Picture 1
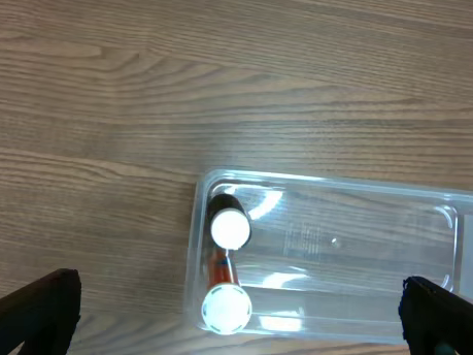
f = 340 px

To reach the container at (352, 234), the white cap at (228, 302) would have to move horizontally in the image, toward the right.
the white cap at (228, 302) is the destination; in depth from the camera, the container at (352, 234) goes closer
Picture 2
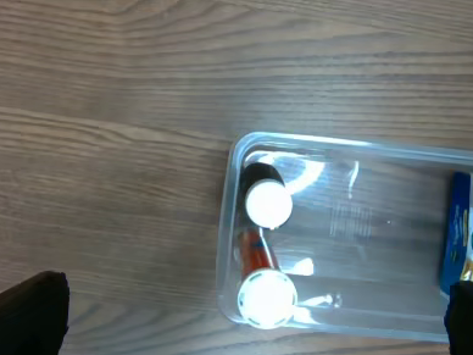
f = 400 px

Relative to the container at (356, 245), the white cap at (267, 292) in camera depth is closer.
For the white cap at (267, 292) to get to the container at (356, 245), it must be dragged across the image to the right.
